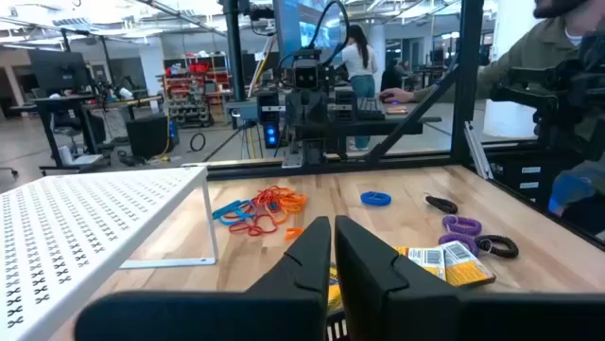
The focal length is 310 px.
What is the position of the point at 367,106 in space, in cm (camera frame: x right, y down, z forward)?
(23.6, -25.3, 116.3)

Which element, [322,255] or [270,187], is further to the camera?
[270,187]

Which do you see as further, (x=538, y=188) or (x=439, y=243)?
(x=538, y=188)

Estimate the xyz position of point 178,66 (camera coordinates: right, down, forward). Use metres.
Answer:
(-1.865, -1.562, 4.468)

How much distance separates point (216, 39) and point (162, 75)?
3.129 feet

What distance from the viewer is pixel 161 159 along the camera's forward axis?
14.175 feet

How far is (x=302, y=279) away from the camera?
2.45 inches

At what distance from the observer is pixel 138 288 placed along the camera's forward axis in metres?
0.39

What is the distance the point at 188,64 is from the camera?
447.8 cm

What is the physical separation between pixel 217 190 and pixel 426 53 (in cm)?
427.4

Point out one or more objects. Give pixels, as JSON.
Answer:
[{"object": "seated person", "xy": [390, 74]}]

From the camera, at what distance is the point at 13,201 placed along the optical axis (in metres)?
0.32

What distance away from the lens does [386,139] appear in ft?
2.45

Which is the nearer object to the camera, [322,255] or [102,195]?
[322,255]

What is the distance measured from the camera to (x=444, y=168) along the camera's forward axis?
732 millimetres

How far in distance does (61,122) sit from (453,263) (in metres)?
5.10

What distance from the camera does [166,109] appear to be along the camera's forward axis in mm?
4569

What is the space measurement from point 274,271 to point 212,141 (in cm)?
499.7
